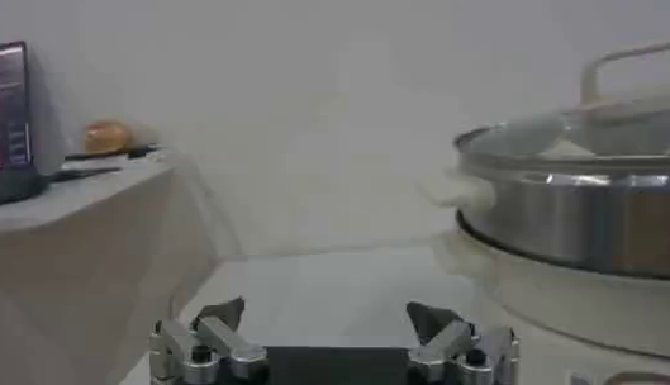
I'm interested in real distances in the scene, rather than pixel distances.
Input: Can you measure pixel column 151, row 10 to pixel column 215, row 214?
Output: about 37.9 cm
Input: how far between the lidded steamer at column 613, row 219 and pixel column 621, row 79
Output: about 51.2 cm
Input: What's the depth of pixel column 151, row 10 in this frame?
Output: about 71.1 cm
Input: Which one is more distant from the lens: pixel column 215, row 214 or the lidded steamer at column 613, row 219?
Output: pixel column 215, row 214
Input: camera to pixel column 397, row 243 distance pls
Output: about 76.4 cm
Input: How far does the camera sit from pixel column 328, row 120?
Output: about 73.0 cm
Input: Tell me if pixel column 308, row 200 is beyond 30 cm from the camera. Reply YES or NO.
Output: YES
Input: Tell me how far into the scene pixel column 621, row 79 sits, measured from the camera.
Output: about 65.7 cm
